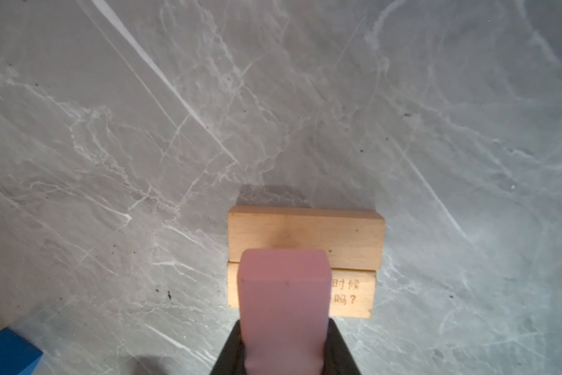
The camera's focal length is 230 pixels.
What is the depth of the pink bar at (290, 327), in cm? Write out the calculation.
True span: about 2.9 cm
Endpoints: (240, 327), (327, 327)
Span in pixels = 327 - 240 = 87 px
Distance from the camera = focal length * true span / span in pixels = 230 * 2.9 / 87 = 7.7 cm
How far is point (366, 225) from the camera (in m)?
0.11
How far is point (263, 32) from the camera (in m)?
0.11
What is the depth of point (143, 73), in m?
0.11
